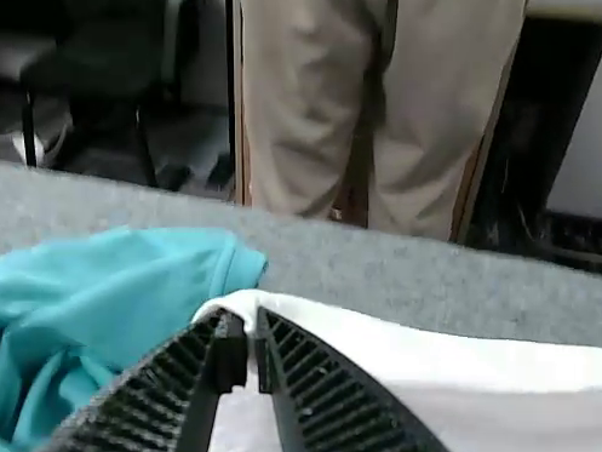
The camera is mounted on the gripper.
[INFO] the surface at (452, 176) depth (from camera): 74.1 cm.
[INFO] the surface at (144, 35) camera range: 153.0 cm.
[INFO] estimated depth of the surface at (499, 320): 39.9 cm.
[INFO] the surface at (542, 267) distance from lens: 44.6 cm.
